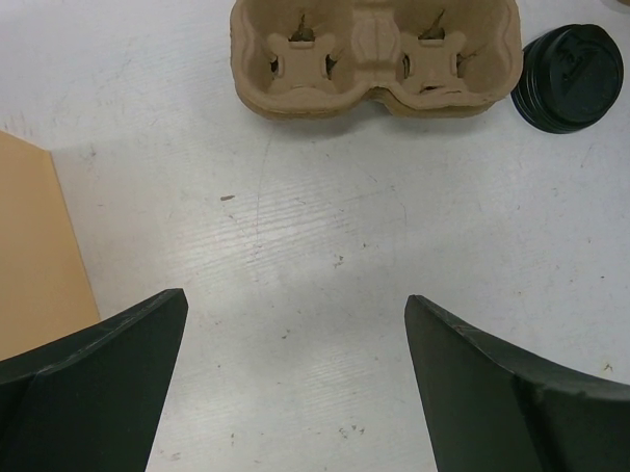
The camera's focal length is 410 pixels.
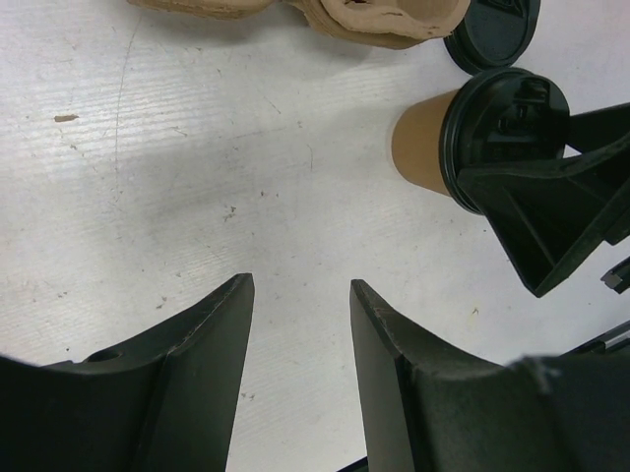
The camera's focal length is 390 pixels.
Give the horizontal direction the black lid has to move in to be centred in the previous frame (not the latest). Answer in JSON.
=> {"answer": "left"}
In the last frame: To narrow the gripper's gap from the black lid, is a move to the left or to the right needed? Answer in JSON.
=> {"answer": "right"}
